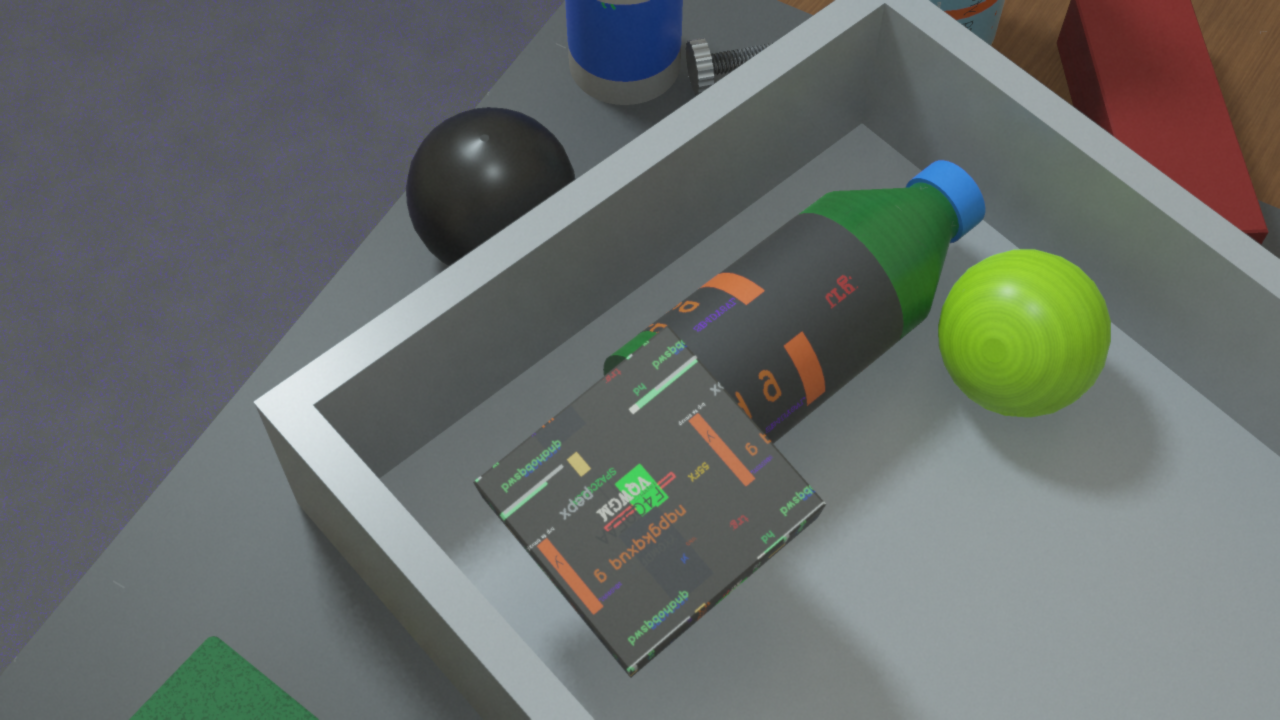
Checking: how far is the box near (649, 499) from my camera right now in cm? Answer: 48.0 cm.
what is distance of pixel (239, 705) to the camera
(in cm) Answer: 50.1 cm.
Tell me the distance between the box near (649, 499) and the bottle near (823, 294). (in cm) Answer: 11.0 cm.
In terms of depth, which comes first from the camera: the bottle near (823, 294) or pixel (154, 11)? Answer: The bottle near (823, 294).
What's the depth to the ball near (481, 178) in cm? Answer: 56.8 cm.
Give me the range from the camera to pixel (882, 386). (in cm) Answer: 59.1 cm.
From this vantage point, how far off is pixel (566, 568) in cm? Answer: 47.5 cm.
